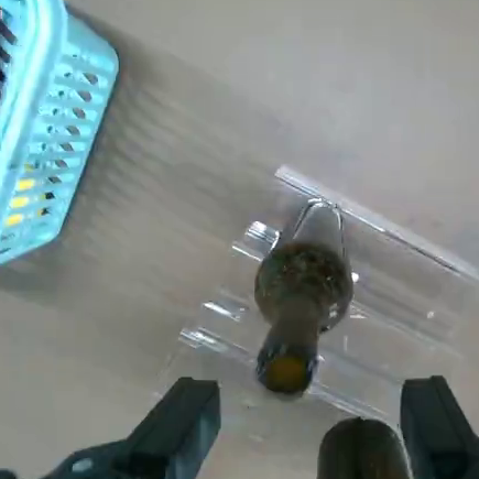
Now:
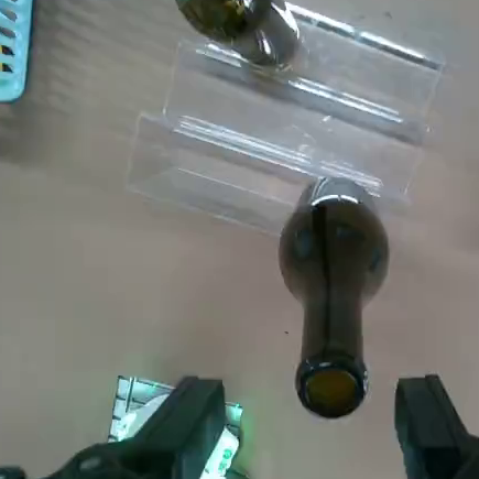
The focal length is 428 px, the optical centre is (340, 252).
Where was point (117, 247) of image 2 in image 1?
[119, 392]
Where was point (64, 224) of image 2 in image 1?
[68, 362]
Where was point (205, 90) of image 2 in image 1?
[241, 262]
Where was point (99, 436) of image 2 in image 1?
out of view
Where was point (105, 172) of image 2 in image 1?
[122, 320]
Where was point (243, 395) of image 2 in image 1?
out of view
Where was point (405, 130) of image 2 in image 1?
[432, 326]
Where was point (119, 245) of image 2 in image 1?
[122, 390]
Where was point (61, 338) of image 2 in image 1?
[37, 471]
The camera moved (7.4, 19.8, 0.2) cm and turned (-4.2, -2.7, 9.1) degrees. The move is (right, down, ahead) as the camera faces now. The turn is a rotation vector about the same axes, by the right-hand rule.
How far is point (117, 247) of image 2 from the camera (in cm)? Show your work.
In image 1: (119, 392)
Lens distortion: small
Without the rotation = (119, 392) rotated by (4.2, 2.7, -9.1) degrees = (170, 385)
Parallax in y = 385 - 247 = 138 px
Pixels from centre = 385 - 252 = 133 px
Depth = (focal length * move down - pixels from centre * move ahead) / parallax = (428 * 19.8 - 133 * 0.2) / 138 = (8474.4 - 26.6) / 138 = 8447.8 / 138 = 61.2 cm
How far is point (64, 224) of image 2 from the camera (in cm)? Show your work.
In image 1: (68, 362)
Lens distortion: small
Without the rotation = (68, 362) rotated by (4.2, 2.7, -9.1) degrees = (117, 365)
Parallax in y = 365 - 224 = 141 px
Pixels from centre = 365 - 252 = 113 px
Depth = (focal length * move down - pixels from centre * move ahead) / parallax = (428 * 19.8 - 113 * 0.2) / 141 = (8474.4 - 22.6) / 141 = 8451.8 / 141 = 59.9 cm
